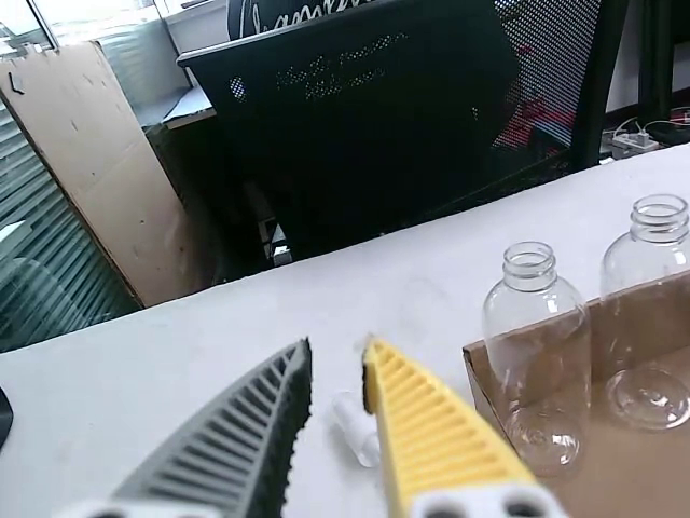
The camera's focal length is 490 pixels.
Q: Calculate the distance from the spot at pixel (356, 33) to the spot at pixel (78, 106).
A. 0.892 m B. 0.595 m
A: A.
Q: How much larger is the depth of the spot at pixel (78, 106) than that of the spot at pixel (323, 311)?
A. 0.710 m B. 0.363 m
A: A.
Q: How far does the camera sit from the spot at pixel (31, 147)?
A. 2.576 m B. 0.947 m C. 1.562 m
A: B.
Q: Where along the depth axis is the spot at pixel (681, 475), counting from the camera?
A. 0.099 m B. 0.022 m C. 0.211 m D. 0.047 m
A: C.
Q: depth from camera for the spot at pixel (532, 69)
A. 0.330 m B. 0.549 m C. 1.522 m D. 0.915 m
A: B.
Q: Distance of the spot at pixel (363, 64) from the lens?
A. 0.500 m B. 0.803 m
A: A.
Q: Could you estimate how far the spot at pixel (356, 33) is from the camera?
A. 0.471 m B. 1.016 m C. 0.219 m D. 2.190 m
A: A.
